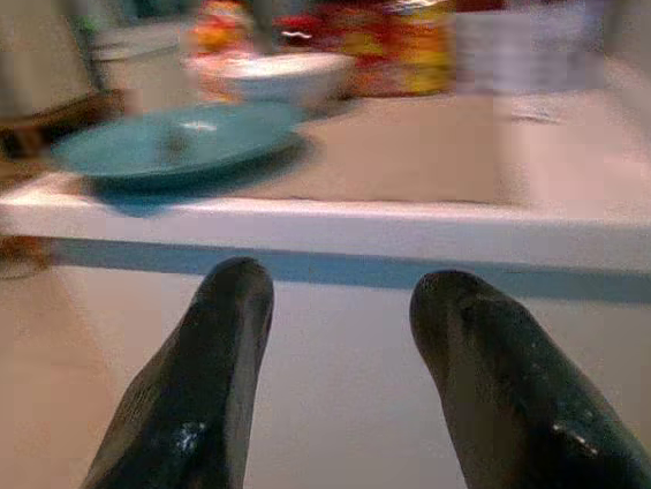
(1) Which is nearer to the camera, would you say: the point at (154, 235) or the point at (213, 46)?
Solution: the point at (154, 235)
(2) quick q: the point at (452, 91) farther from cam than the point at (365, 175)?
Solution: yep
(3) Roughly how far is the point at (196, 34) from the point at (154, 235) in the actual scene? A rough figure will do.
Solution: approximately 413 millimeters
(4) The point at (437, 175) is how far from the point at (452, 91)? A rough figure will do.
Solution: approximately 259 millimeters
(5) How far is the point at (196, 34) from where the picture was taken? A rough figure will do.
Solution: approximately 625 millimeters
